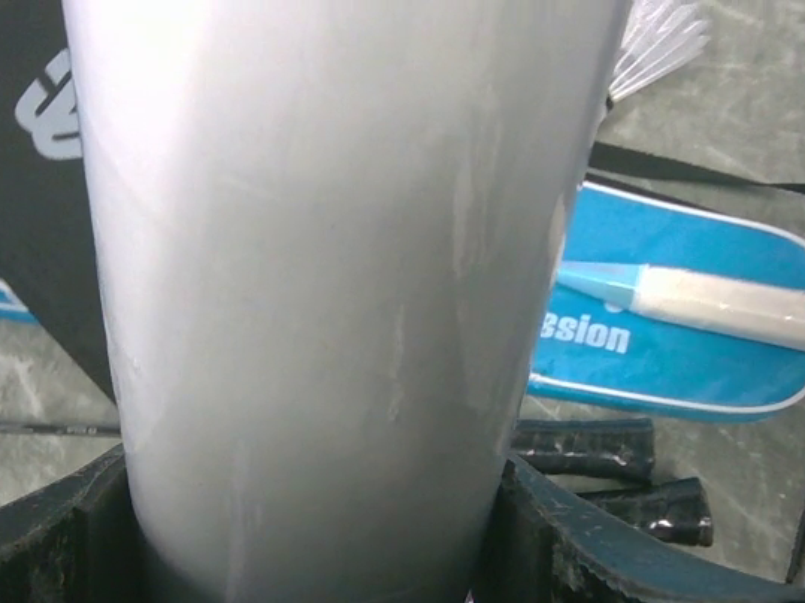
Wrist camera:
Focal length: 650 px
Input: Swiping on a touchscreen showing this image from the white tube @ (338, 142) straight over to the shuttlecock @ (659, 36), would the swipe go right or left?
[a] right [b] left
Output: [a]
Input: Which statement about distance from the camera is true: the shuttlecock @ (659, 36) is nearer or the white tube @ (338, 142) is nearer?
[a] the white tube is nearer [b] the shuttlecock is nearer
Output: [a]
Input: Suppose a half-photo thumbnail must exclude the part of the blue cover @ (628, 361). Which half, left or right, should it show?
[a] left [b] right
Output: [a]
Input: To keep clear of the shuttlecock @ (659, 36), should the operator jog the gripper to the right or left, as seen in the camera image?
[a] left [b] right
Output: [a]
